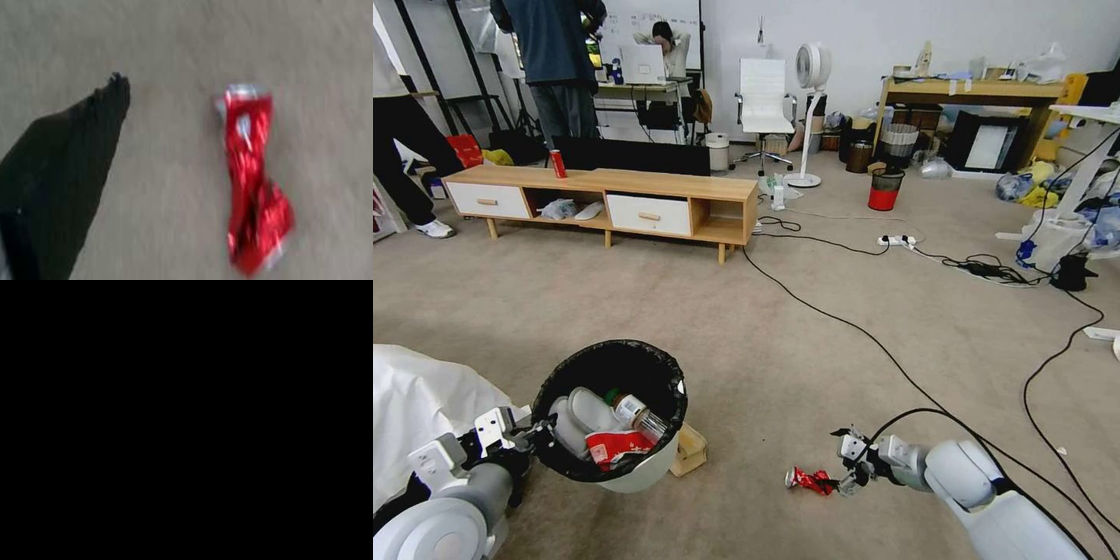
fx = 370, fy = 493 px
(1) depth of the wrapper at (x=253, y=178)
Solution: 29.8cm
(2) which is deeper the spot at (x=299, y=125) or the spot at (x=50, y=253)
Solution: the spot at (x=299, y=125)
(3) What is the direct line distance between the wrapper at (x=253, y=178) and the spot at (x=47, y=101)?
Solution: 16.1cm
